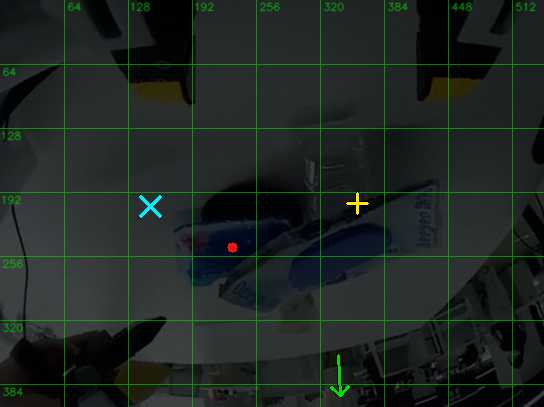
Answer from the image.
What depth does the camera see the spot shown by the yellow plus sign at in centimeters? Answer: Around 19.8 cm.
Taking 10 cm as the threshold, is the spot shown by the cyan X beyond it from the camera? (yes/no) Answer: Yes.
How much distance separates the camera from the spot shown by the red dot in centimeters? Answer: Around 28.3 cm.
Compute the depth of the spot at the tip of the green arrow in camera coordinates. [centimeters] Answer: Around 202.0 cm.
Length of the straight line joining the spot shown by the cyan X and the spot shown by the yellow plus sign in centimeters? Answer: Around 21.5 cm.
